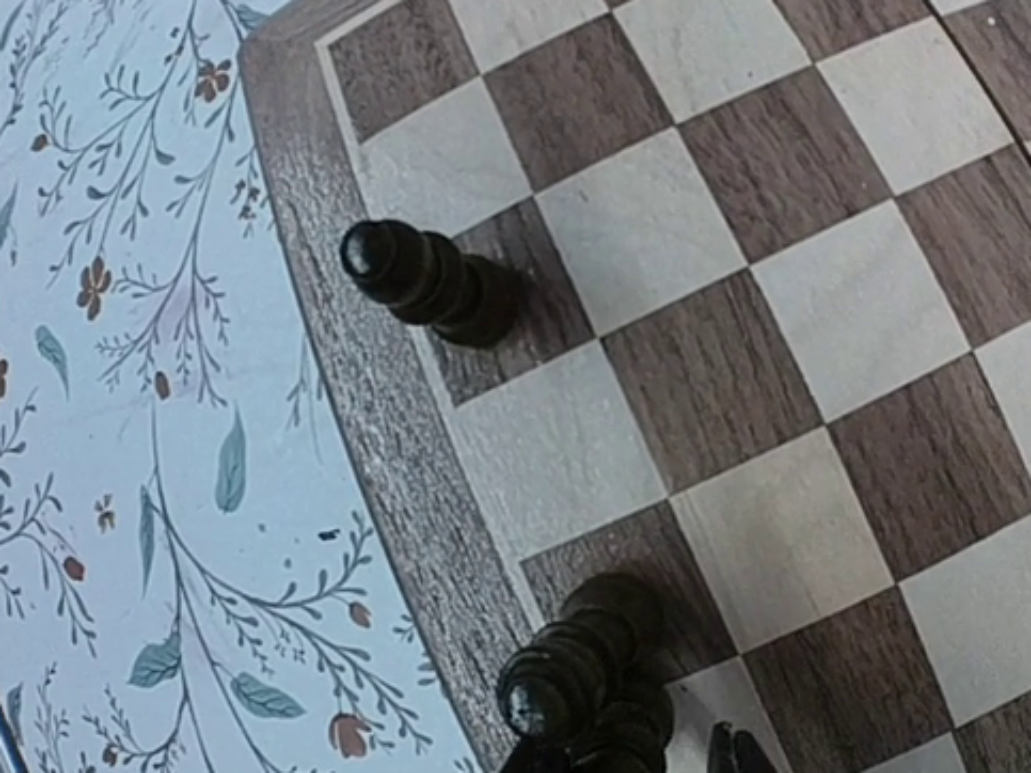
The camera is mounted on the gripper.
Width-wise, the dark pawn at pixel 415,272 comes in at 1.4 centimeters.
